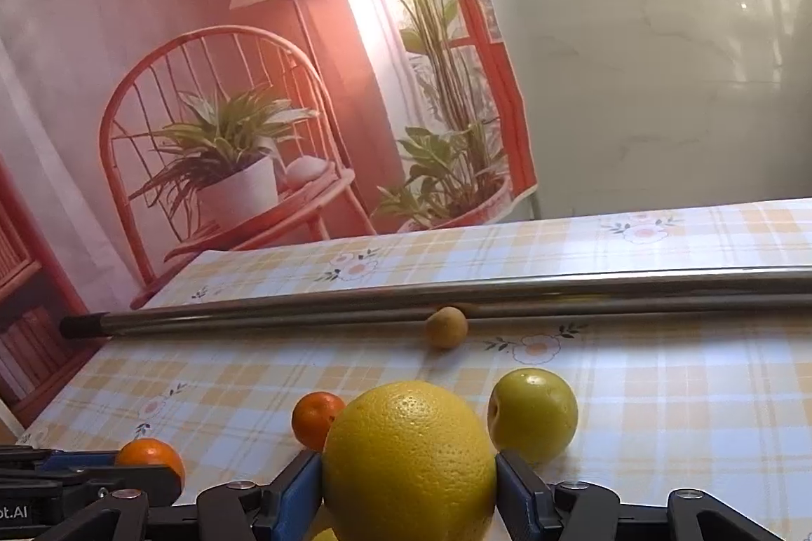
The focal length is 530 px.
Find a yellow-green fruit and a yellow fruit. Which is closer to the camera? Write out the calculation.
Yellow-green fruit: pixel (531, 410), depth ≈ 23.8 cm
Yellow fruit: pixel (407, 454), depth ≈ 12.0 cm
Depths: 12.0 < 23.8
Closer: yellow fruit
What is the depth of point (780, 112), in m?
1.004
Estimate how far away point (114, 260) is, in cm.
71.3
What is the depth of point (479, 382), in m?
0.321
